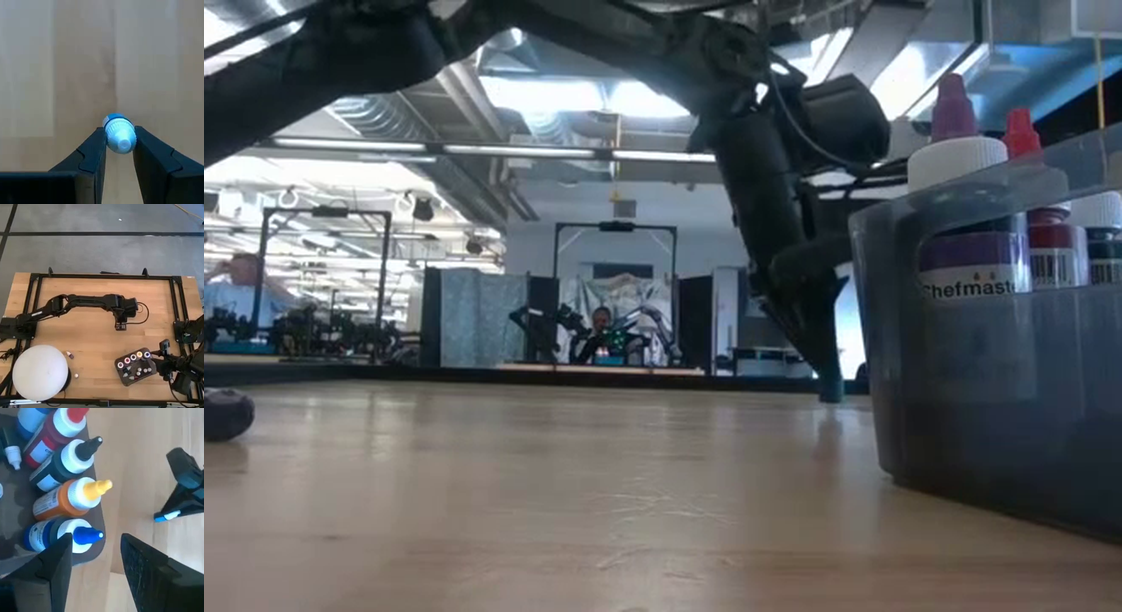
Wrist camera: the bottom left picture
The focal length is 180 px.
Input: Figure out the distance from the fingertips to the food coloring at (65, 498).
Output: about 2.6 in
